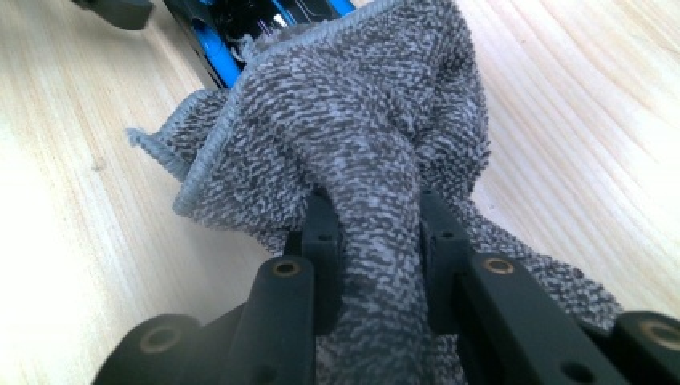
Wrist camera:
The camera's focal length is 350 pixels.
1. How far do you reckon the car at pixel (x=233, y=32) is from the bunched grey terry cloth at pixel (x=361, y=121)? Reply in plain English.
Straight-line distance, the car at pixel (x=233, y=32) to the bunched grey terry cloth at pixel (x=361, y=121): 0.086 metres.
2. Which is nearer to the camera, would you say: the bunched grey terry cloth at pixel (x=361, y=121) or the car at pixel (x=233, y=32)? Use a full sentence.
Of the bunched grey terry cloth at pixel (x=361, y=121) and the car at pixel (x=233, y=32), the lower depth value goes to the bunched grey terry cloth.
3. Camera-to-pixel (x=470, y=56) range? Use a full sentence.
Measured from the camera, pixel (x=470, y=56) is 0.099 metres away.
4. which of pixel (x=360, y=177) and pixel (x=72, y=34) does the camera see from farther away
Use a full sentence.
Between pixel (x=360, y=177) and pixel (x=72, y=34), the one lying at greater depth is pixel (x=72, y=34).
5. Find the depth of pixel (x=425, y=345). Use a full sentence.
The estimated depth of pixel (x=425, y=345) from the camera is 0.074 metres.
6. Compute the depth of pixel (x=350, y=93) in camera coordinates. Use a full sentence.
Pixel (x=350, y=93) lies at roughly 0.086 metres from the camera.
7. Pixel (x=71, y=151) is how far from the camera? Use a full sentence.
Looking through the camera, pixel (x=71, y=151) is about 0.145 metres away.
8. Estimate how far from the lens pixel (x=382, y=275) is. Use a full sentence.
Pixel (x=382, y=275) lies at roughly 0.075 metres from the camera.
